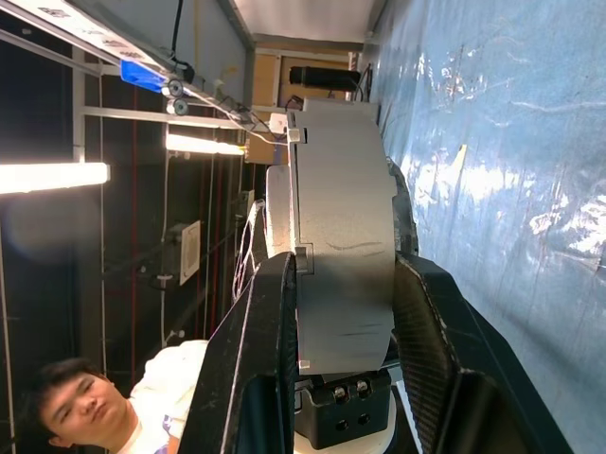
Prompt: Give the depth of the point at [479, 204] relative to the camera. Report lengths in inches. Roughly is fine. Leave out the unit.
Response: 10

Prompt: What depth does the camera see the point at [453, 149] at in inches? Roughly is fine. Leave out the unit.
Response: 12

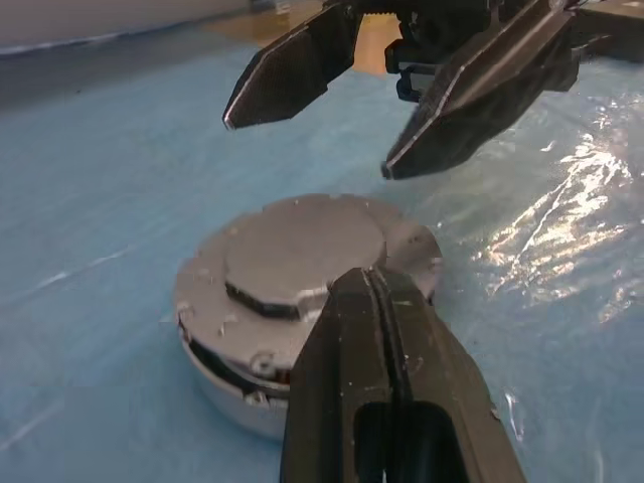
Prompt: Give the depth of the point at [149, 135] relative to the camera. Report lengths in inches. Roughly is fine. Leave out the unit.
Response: 12

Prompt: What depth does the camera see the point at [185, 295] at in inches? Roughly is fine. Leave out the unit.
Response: 5

